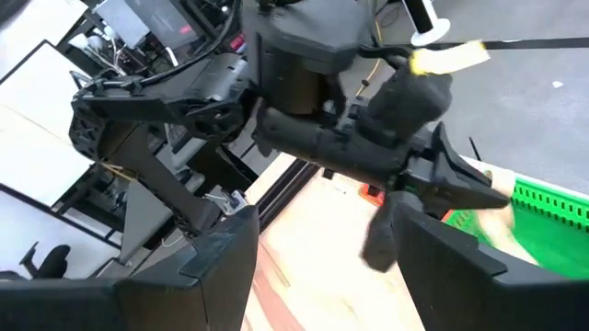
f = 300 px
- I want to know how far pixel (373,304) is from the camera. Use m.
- roughly 0.420 m
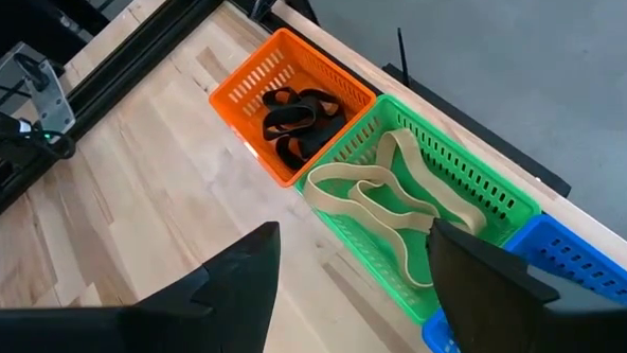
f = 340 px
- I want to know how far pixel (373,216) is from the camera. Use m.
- roughly 0.279 m
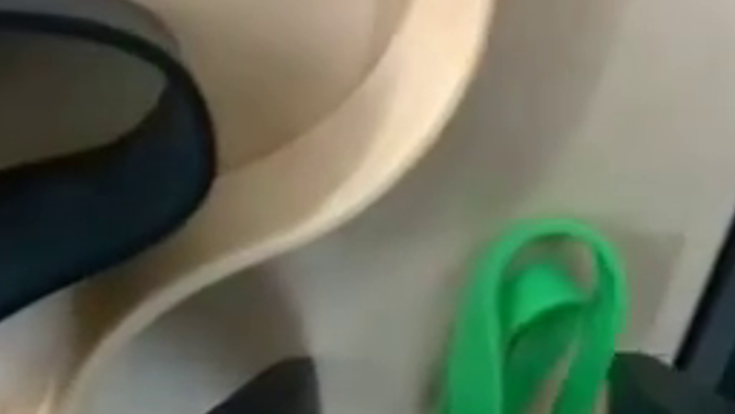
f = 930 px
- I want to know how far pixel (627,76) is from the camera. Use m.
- roughly 0.104 m
